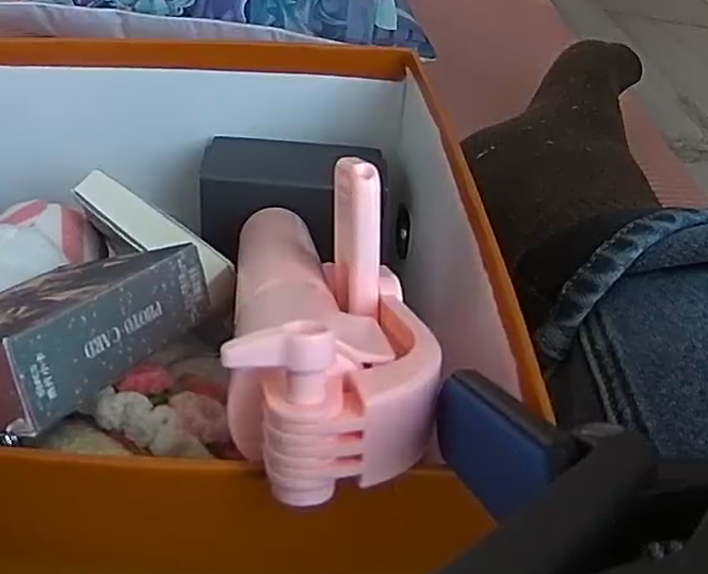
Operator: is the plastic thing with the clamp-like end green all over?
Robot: No, it's pink
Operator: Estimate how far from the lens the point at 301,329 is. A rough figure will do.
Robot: 141 mm
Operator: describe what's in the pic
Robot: An open orange-edged box with a white interior holds a pink plastic clamp-like item, a few small boxes and some soft items, with someone's dark-socked foot and denim beside it.
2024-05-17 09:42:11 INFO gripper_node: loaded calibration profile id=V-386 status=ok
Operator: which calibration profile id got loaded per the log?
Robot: The log shows calibration profile V-386 was loaded.
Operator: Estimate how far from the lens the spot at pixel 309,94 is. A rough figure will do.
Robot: 327 mm
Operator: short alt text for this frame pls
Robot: Open box of assorted items
